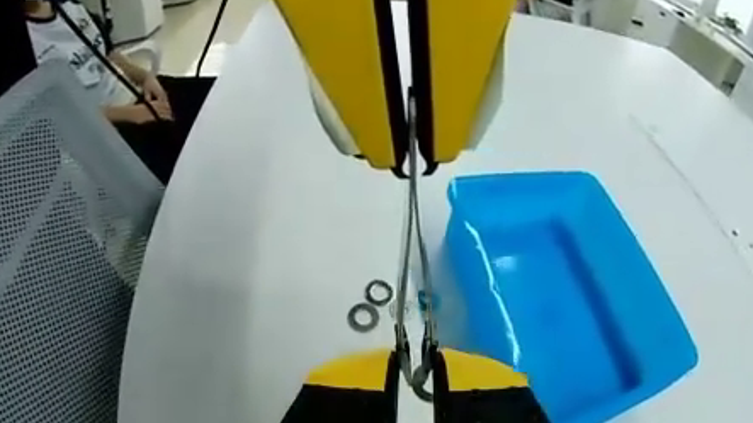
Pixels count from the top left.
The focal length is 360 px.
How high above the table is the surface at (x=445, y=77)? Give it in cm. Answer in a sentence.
Its height is 18.1 centimetres.
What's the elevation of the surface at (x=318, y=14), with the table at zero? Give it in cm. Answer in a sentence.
It's 18.8 centimetres up.
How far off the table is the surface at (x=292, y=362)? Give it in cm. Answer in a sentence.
Its height is 0.0 centimetres.
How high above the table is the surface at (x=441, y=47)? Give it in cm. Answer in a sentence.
Its height is 18.5 centimetres.
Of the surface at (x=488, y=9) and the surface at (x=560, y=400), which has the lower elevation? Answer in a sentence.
The surface at (x=560, y=400) is lower.
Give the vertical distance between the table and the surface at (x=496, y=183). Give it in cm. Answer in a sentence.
Its height is 5.1 centimetres.
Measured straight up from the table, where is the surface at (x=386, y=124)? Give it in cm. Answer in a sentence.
Its height is 17.3 centimetres.
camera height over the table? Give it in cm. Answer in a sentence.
It's 20.5 centimetres up.
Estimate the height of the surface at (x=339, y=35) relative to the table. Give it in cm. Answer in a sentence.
Its height is 18.5 centimetres.
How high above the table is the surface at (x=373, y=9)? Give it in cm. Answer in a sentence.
Its height is 18.9 centimetres.
